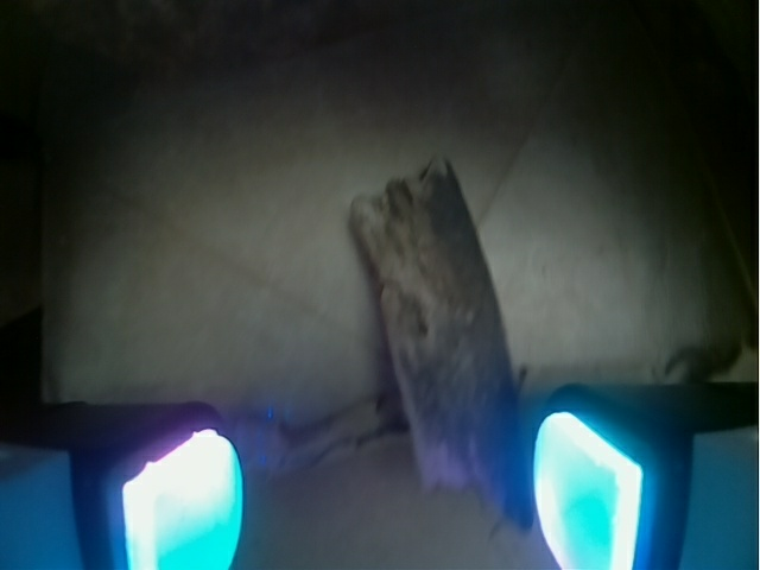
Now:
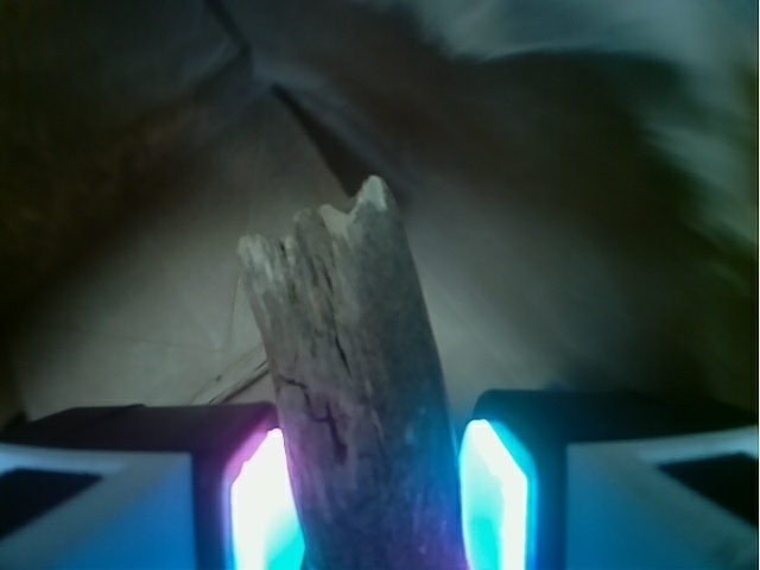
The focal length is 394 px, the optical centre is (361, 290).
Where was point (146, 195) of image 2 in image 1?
[351, 56]
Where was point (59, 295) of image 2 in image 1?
[153, 161]
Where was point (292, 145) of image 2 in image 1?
[622, 80]
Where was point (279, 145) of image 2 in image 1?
[601, 70]
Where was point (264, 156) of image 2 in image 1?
[570, 75]
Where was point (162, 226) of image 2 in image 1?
[361, 118]
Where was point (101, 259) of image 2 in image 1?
[241, 131]
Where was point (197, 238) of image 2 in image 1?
[415, 162]
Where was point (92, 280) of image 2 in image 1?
[214, 159]
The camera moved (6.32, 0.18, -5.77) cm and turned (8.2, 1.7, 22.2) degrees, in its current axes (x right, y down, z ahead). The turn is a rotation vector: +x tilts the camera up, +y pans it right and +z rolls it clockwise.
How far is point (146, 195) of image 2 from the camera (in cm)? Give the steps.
Same point in image 1: (351, 56)
Lens distortion: small
With the camera's turn undone = (351, 56) rotated by (-8.2, -1.7, -22.2) degrees = (269, 146)
Disparity in x = 269 - 146 = 123 px
Pixels from centre = 269 - 361 = -92 px
Depth = (focal length × move right - pixels from centre × move ahead) / disparity = (394 × 6.32 - (-92) × (-5.77)) / 123 = (2490.08 - 530.84) / 123 = 1959.24 / 123 = 15.9 cm
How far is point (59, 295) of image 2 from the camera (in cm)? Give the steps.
Same point in image 1: (153, 161)
Lens distortion: too large to triangulate
Depth ≈ 15.2 cm
